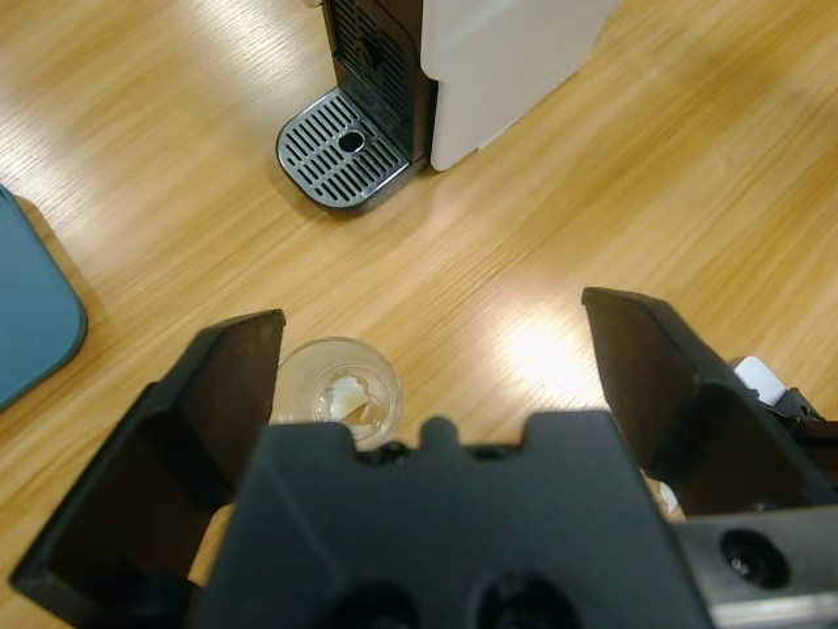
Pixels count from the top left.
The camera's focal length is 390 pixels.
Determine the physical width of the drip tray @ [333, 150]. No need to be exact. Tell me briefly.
I'd put it at 8 centimetres.
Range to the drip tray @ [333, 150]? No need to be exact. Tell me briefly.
29 centimetres or so.
